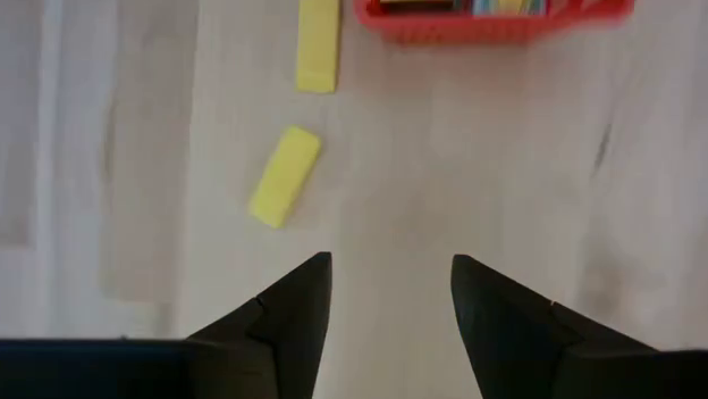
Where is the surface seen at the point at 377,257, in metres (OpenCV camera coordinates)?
(0.014, 0.034, 0.217)

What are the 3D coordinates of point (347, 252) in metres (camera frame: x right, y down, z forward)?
(-0.004, 0.032, 0.218)

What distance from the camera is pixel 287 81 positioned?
217 mm

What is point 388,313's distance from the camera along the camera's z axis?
21.8 centimetres

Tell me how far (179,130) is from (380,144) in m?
0.120

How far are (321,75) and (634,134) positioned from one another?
0.598 ft

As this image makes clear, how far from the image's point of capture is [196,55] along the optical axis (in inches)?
8.61

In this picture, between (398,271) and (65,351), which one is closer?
(65,351)

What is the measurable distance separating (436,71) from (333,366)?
0.185 m

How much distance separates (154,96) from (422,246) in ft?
0.601

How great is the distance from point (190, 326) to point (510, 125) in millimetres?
226

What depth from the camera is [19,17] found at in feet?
0.731

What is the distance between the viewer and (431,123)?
8.40 inches

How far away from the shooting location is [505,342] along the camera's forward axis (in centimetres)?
7.4

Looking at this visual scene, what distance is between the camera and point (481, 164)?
0.213 meters

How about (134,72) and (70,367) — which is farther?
(134,72)

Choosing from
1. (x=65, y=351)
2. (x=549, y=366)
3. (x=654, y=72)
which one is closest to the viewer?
(x=65, y=351)

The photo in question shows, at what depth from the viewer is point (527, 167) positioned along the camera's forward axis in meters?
0.212

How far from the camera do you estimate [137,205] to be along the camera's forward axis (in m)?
0.223

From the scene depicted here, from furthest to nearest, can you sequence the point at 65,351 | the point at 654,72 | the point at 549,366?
the point at 654,72 → the point at 549,366 → the point at 65,351

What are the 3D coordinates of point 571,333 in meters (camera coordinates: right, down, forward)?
(0.037, 0.023, 0.061)

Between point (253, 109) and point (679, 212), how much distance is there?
0.255 metres

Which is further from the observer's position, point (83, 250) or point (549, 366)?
point (83, 250)
